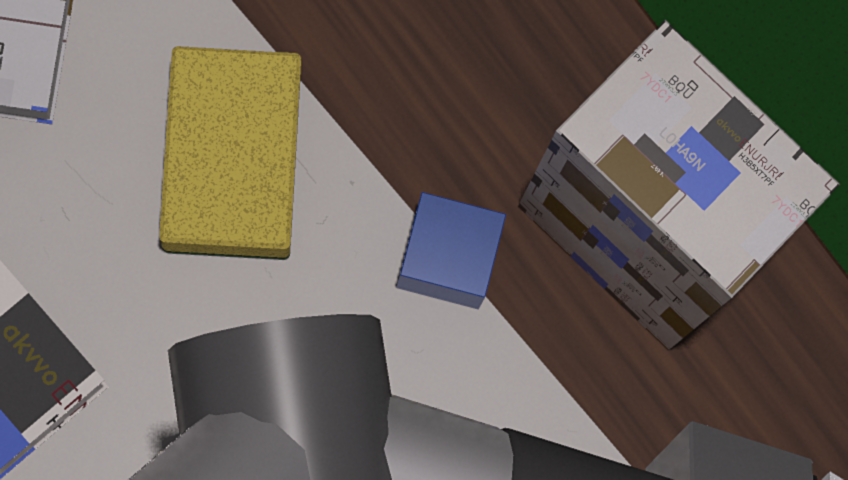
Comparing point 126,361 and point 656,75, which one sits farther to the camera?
point 126,361

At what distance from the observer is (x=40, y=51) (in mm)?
1145

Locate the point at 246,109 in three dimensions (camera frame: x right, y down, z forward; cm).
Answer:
(-7.9, -5.8, 113.9)

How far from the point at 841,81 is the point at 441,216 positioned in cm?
110.7

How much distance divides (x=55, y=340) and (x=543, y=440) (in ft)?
1.033

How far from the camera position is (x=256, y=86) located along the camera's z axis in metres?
1.141

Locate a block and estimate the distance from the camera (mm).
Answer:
(451, 251), 1129 mm

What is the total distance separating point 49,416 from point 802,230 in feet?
1.160

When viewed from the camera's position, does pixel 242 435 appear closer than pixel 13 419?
Yes

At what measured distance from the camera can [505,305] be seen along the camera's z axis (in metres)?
1.166

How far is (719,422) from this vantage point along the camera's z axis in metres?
1.163

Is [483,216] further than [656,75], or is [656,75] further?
[483,216]

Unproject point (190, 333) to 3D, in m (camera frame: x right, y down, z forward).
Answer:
(-0.106, 0.042, 1.155)

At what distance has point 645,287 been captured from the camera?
110.2cm

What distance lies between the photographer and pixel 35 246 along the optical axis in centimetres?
115.8

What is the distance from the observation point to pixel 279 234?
1.131 metres

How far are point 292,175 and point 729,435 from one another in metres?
0.285

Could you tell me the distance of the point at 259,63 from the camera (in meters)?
1.143
